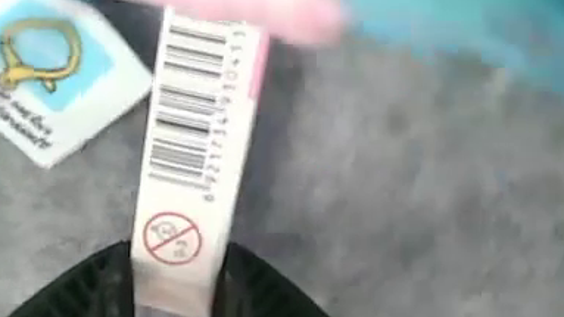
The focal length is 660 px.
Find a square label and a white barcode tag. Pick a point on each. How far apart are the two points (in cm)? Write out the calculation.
Square label: pixel (22, 67), depth ≈ 10.6 cm
White barcode tag: pixel (195, 148), depth ≈ 10.8 cm
Gap in the image plane ≈ 3.0 cm
Depth gap = 10.8 - 10.6 = 0.2 cm
Straight-line distance = √(gap in the image plane² + depth gap²) = √(3.0² + 0.2²) = 3.0 cm
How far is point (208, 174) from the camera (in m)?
0.110
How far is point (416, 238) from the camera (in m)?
0.131
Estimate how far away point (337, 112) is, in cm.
11.9
